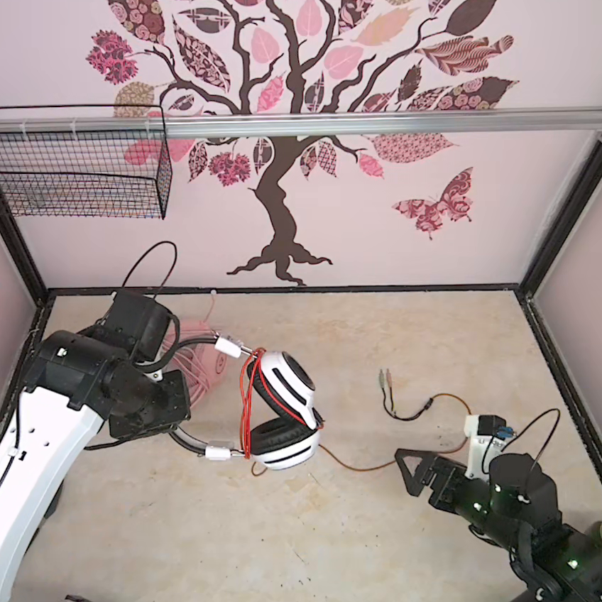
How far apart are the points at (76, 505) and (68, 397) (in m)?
0.544
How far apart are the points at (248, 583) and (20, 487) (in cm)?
52.0
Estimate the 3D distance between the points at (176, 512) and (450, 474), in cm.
47.5
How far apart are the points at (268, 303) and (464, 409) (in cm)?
48.9
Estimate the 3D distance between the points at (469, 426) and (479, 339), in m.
0.471
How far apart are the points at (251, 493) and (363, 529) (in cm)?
20.2
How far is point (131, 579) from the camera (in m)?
0.834
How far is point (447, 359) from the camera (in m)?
1.119
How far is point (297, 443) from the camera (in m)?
0.649
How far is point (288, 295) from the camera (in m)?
1.238
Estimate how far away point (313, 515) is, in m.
0.894
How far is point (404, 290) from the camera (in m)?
1.261
